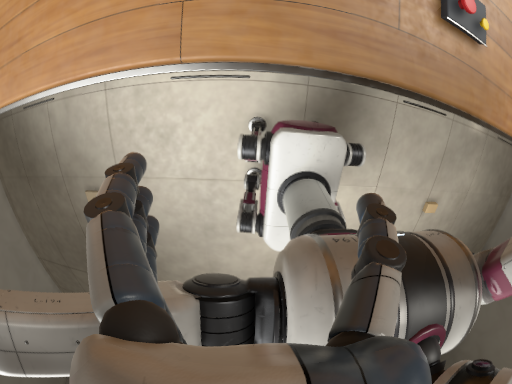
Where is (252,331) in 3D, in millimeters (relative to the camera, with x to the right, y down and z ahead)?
(-4, 179, 247)

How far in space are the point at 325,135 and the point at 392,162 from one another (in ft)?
3.15

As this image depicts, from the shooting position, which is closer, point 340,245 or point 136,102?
point 340,245

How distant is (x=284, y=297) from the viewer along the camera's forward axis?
0.23 m

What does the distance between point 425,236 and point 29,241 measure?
136.50 inches

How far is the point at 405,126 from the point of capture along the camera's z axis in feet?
3.90

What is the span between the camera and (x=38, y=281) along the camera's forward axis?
1.78 m

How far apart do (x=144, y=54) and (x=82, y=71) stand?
170mm

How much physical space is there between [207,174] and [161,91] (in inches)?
22.60

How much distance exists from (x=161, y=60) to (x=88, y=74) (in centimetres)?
19.0

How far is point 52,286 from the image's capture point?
203.8cm

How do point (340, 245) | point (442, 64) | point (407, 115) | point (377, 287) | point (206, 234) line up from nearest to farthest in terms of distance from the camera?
point (377, 287), point (340, 245), point (442, 64), point (407, 115), point (206, 234)

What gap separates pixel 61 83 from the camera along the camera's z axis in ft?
1.14

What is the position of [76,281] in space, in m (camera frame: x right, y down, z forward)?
(-2.268, 1.131, 2.004)

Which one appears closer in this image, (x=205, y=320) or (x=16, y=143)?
(x=205, y=320)

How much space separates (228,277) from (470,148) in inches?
84.91

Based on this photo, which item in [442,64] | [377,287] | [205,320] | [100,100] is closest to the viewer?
[377,287]

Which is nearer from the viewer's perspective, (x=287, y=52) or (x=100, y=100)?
(x=287, y=52)

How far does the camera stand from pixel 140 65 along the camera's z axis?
358mm

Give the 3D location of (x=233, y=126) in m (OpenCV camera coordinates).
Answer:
(-0.126, -0.366, 1.202)

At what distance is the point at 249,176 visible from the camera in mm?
1057

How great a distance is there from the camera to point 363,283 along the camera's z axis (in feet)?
0.23

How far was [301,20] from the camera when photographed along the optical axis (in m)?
0.32
